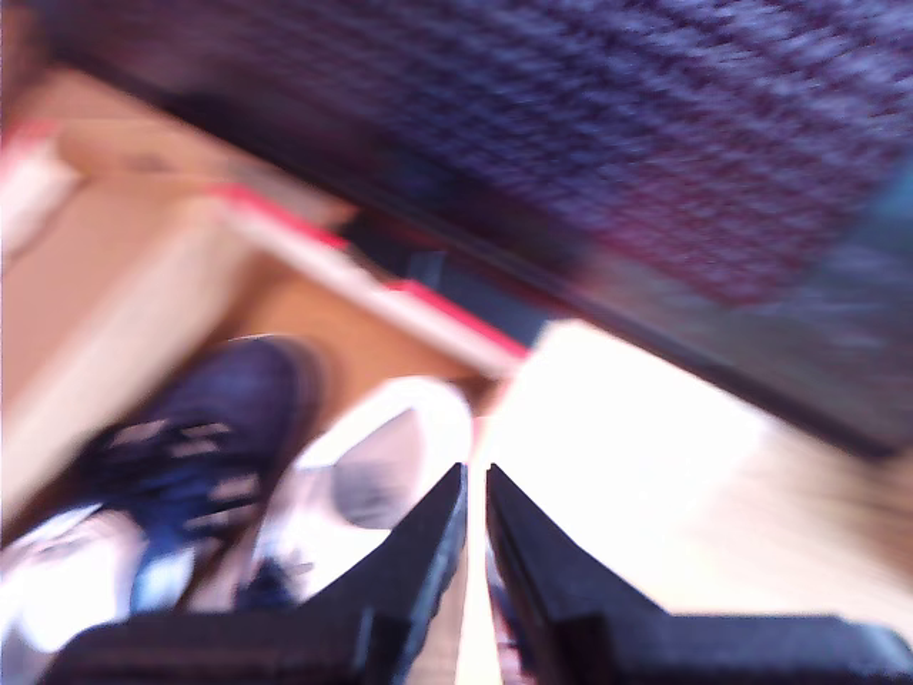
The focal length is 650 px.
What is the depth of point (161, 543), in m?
0.339
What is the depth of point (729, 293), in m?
0.283
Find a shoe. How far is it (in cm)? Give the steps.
Pixel: (169, 481)
Endpoints: (82, 449), (207, 560)
Apparent size = √((207 - 82)² + (560 - 449)²) = 167 px
Real size ≈ 9.5 cm
Depth = focal length · real size / apparent size = 650 · 9.5 / 167 = 37.0 cm
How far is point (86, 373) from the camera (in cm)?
36.0
